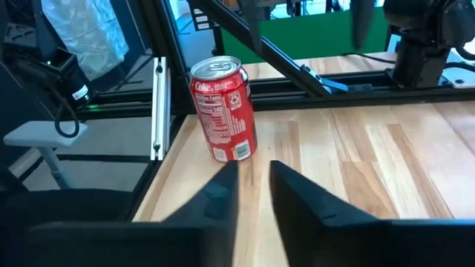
end effector tip to the red cola can distance: 6.0 inches
